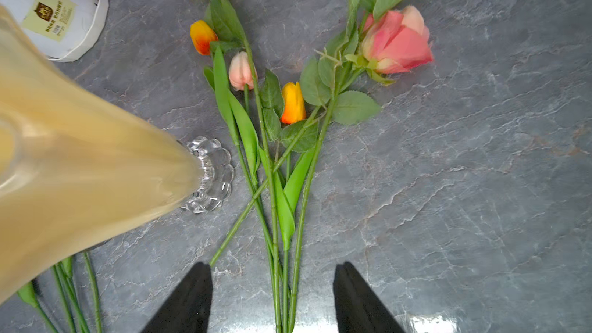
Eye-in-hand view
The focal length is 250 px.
### Drawing a vertical divider line midway between the pink rose at (394, 45) and the yellow vase, which side of it is the yellow vase on, left or right?
Left.

### Were this image turned on its side counterclockwise, would the yellow vase be shown above or below the pink rose at (394, 45)?
Below.

### Using a camera frame where z increases straight out from the lens, is the z value of the yellow vase larger than that of the pink rose at (394, 45)?
No.

### If a sonar at the camera pinged, whose echo would come back last, the yellow vase or the pink rose at (394, 45)?
The pink rose.

